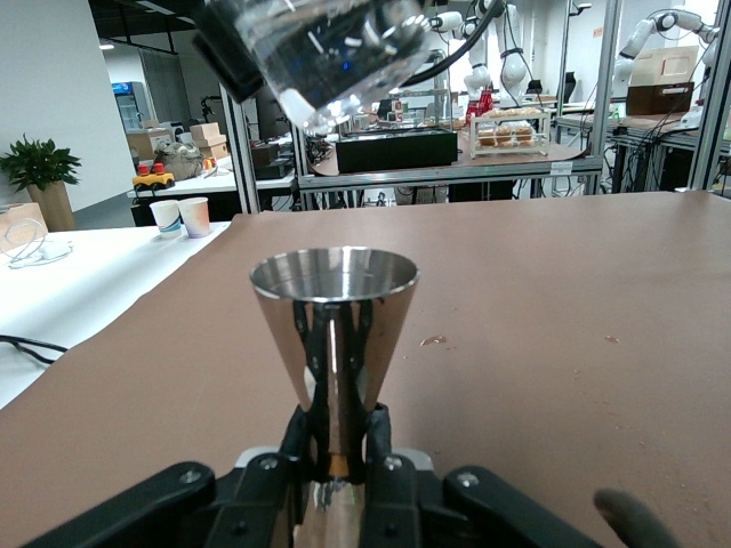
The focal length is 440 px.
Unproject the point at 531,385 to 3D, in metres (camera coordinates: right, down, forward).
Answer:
(0.164, 0.107, 0.443)

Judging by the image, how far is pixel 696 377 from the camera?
433 mm

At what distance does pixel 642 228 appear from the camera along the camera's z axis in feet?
2.829

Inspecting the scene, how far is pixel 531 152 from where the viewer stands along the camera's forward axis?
1.896m

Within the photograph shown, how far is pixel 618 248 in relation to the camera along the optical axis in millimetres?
779

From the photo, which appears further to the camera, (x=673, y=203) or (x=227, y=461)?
(x=673, y=203)

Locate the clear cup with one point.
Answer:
[332, 51]

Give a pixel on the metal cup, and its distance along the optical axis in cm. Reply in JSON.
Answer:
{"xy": [334, 325], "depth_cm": 10.9}

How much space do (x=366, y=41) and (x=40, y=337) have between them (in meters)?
0.674

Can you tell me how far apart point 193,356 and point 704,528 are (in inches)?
20.03

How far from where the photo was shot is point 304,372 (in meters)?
0.119

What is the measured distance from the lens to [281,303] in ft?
0.360

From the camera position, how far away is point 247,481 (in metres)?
0.110

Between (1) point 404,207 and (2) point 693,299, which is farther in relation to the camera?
(1) point 404,207

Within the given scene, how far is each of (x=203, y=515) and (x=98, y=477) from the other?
1.124 ft

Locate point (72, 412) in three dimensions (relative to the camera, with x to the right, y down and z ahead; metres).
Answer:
(-0.309, 0.140, 0.458)

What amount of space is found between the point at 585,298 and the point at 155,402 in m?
0.552

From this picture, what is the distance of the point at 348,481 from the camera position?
0.134 m
